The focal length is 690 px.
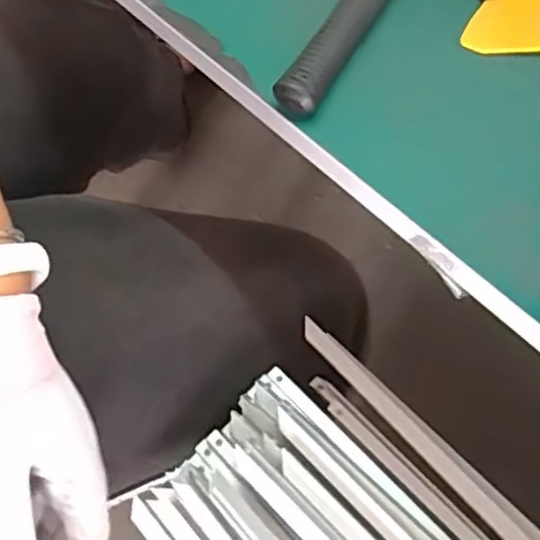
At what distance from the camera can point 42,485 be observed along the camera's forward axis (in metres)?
0.357

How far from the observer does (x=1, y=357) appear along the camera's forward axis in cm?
34.6

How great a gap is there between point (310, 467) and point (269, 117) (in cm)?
22.1

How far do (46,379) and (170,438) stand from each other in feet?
0.468

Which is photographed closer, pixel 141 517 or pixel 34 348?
pixel 34 348

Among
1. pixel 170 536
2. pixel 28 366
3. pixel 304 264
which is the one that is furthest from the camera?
pixel 304 264

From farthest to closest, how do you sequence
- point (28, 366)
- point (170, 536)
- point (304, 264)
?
point (304, 264), point (170, 536), point (28, 366)

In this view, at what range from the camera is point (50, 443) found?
0.354 metres

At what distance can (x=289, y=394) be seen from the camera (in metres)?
0.499

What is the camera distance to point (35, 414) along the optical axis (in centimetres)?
35.2

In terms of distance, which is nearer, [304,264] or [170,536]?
[170,536]

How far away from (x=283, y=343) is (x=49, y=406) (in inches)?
7.67

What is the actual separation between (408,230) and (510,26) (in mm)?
141

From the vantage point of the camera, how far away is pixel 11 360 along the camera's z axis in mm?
350

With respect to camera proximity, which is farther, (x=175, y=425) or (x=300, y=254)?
(x=300, y=254)

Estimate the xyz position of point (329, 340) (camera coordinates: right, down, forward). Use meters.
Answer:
(0.042, 0.049, 0.499)

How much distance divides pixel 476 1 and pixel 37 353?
31.5 cm

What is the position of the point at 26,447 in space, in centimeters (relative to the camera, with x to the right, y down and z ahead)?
(-11.9, 8.6, 34.6)

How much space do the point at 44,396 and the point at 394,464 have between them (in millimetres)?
235

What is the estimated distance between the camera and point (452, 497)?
1.509ft

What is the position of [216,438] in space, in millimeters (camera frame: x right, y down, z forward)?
(-36, 110, 473)

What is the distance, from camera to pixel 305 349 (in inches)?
20.08

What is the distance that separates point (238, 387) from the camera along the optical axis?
49.5cm
